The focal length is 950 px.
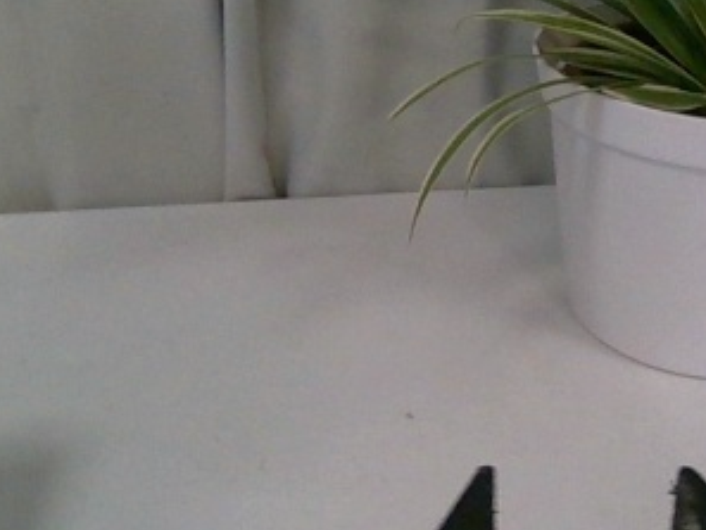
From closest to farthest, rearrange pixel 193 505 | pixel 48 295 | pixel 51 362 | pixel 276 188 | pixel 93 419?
1. pixel 193 505
2. pixel 93 419
3. pixel 51 362
4. pixel 48 295
5. pixel 276 188

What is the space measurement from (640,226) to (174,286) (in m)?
0.254

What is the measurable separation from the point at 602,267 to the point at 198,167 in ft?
0.893

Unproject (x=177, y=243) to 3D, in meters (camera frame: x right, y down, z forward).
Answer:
(-0.099, -0.012, 0.563)

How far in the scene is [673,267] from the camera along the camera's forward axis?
0.384 meters

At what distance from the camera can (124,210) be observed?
606mm

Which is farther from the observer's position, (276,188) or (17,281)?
(276,188)

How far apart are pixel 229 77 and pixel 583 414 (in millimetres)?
277

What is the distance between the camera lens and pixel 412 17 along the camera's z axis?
1.748 ft

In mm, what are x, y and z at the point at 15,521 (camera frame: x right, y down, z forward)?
(-126, 97, 375)

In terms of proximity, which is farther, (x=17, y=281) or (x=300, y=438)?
(x=17, y=281)

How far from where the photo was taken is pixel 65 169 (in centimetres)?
59.2

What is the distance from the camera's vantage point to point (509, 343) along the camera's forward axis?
450 millimetres

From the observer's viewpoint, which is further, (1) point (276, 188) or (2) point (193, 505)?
(1) point (276, 188)

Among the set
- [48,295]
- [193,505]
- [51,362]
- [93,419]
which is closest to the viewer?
[193,505]

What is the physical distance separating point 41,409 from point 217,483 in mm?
100

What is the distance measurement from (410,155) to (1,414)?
27.5 cm

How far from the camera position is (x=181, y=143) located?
57.6cm

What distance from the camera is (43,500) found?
1.261 ft

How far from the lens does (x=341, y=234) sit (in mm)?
557

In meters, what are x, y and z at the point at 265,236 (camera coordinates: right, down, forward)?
(-0.049, -0.016, 0.564)

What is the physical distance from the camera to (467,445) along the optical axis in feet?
1.274

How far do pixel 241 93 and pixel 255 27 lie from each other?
0.134 feet
